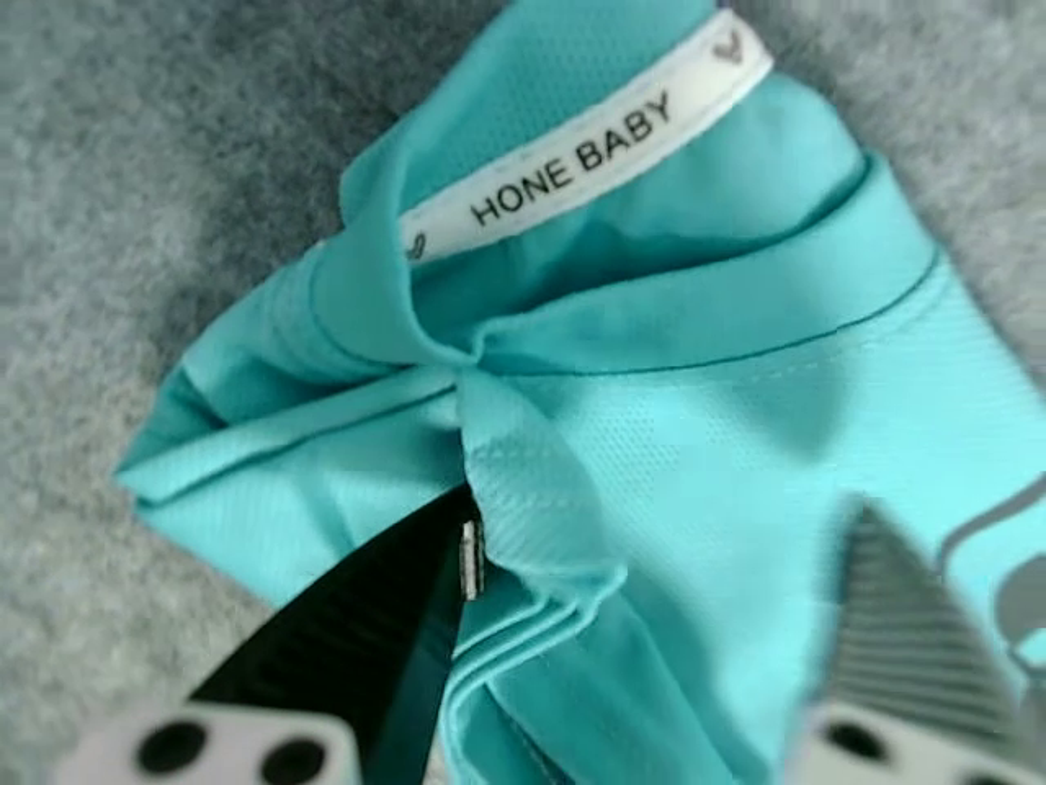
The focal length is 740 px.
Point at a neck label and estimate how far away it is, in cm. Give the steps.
Pixel: (572, 138)
Opposite edges: (565, 122), (608, 189)
Size in the image = sqrt((608 - 565)^2 + (189 - 122)^2) = 80 px
Physical size ≈ 1.2 cm
Depth = focal length * physical size / size in the image = 740 * 1.2 / 80 = 11.1 cm
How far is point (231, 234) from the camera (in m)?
0.118
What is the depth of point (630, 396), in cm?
12.0
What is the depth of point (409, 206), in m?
0.113
